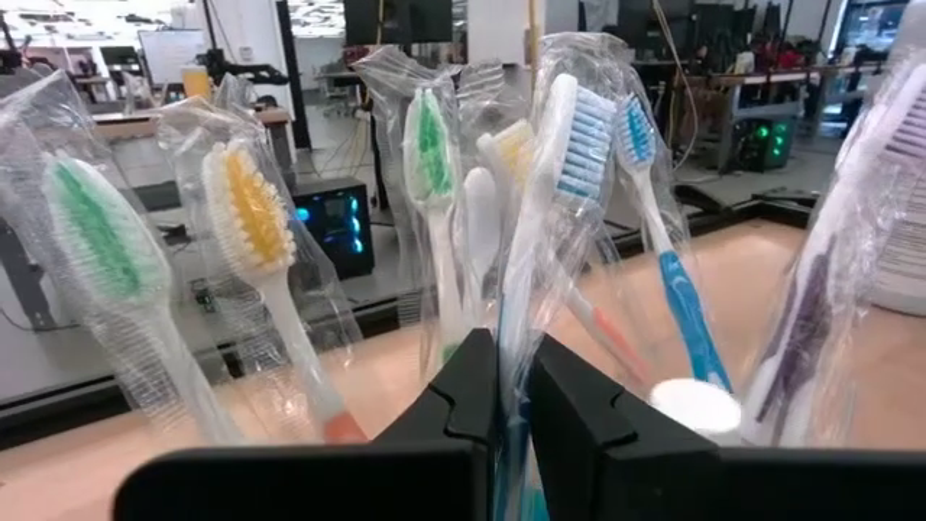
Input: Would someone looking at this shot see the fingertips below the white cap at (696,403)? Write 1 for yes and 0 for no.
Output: 0
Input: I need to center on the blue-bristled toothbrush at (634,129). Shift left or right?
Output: Right
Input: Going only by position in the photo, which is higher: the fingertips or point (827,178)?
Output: Point (827,178)
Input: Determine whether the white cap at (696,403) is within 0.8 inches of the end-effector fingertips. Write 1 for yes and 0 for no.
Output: 0
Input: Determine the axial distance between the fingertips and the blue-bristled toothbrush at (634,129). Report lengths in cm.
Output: 8.2 centimeters
